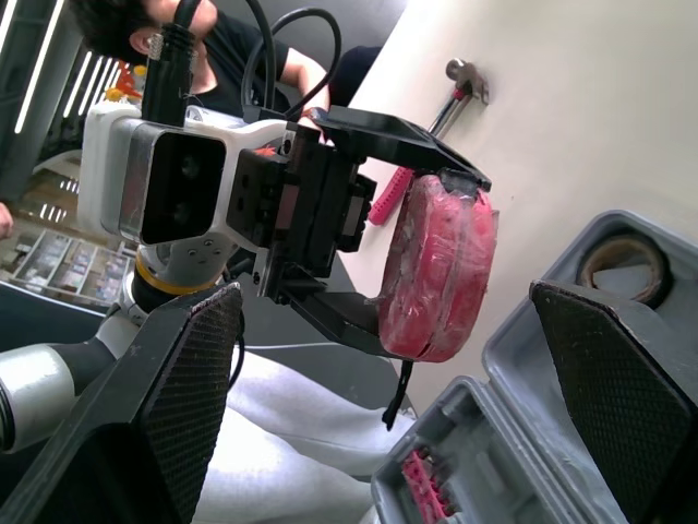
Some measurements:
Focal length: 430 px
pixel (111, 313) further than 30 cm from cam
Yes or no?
Yes
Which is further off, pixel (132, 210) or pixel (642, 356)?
Pixel (132, 210)
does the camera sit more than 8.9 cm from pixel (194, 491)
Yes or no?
No
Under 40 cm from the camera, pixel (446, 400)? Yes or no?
Yes
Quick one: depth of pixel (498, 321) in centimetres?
Approximately 28.7 cm
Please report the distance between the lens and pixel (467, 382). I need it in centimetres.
Approximately 26.7 cm
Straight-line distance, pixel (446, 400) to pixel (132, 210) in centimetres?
Approximately 22.0 cm
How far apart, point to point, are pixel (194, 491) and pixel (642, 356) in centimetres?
Approximately 7.5 cm
